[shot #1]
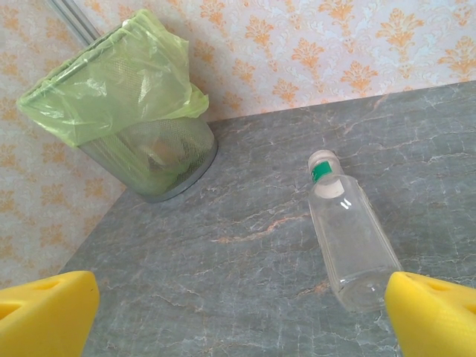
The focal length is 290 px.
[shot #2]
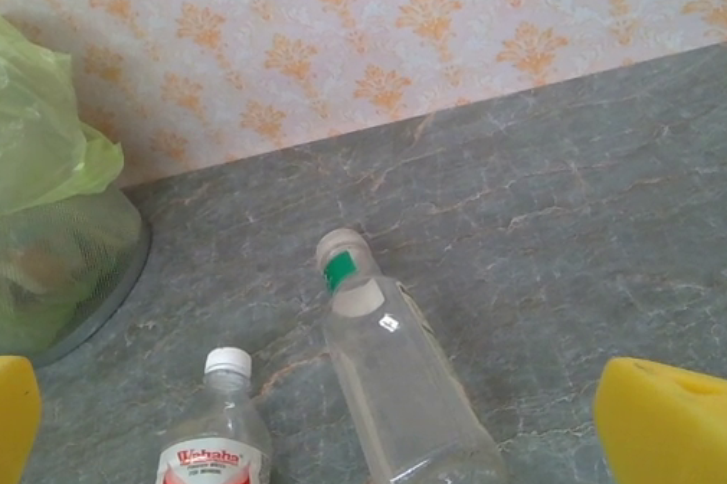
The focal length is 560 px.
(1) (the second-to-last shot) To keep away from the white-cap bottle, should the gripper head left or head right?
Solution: Left
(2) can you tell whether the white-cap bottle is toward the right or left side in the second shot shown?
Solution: Left
